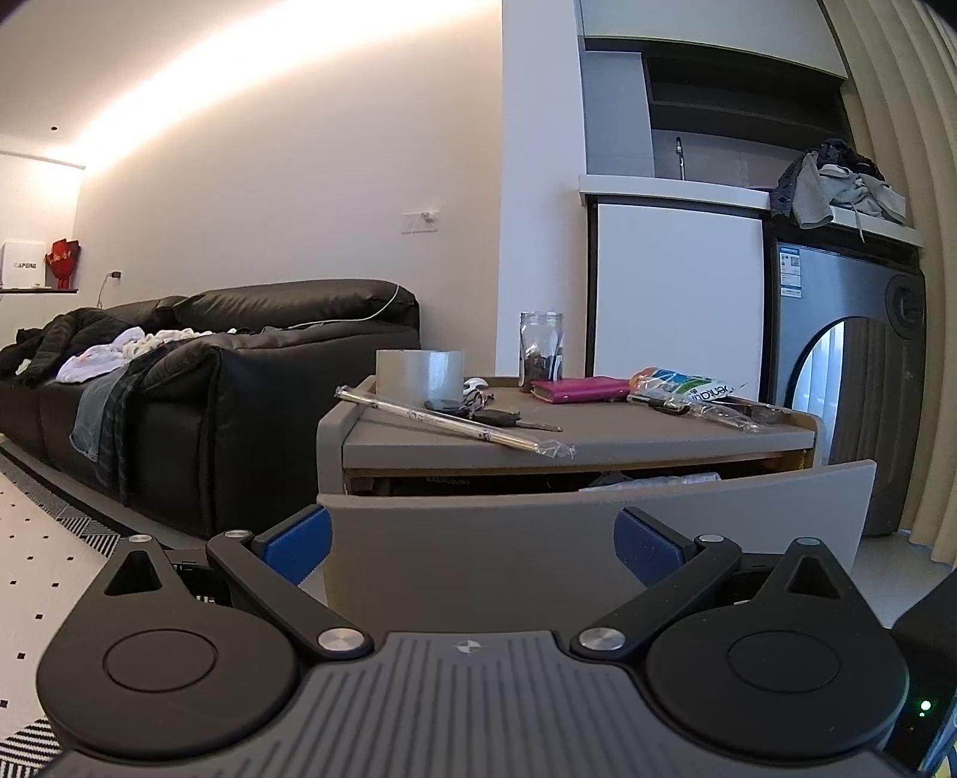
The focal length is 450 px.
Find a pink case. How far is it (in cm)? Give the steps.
Pixel: (573, 390)
Opposite edges: (532, 393), (629, 387)
Apparent size = √((629 − 532)² + (393 − 387)²) = 97 px
Physical size ≈ 11.8 cm
Depth = focal length × physical size / apparent size = 450 × 11.8 / 97 = 54.7 cm
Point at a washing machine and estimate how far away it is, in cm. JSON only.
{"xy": [845, 306], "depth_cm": 85.6}
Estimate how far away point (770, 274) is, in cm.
93.8
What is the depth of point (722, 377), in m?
1.033
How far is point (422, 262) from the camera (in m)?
1.822
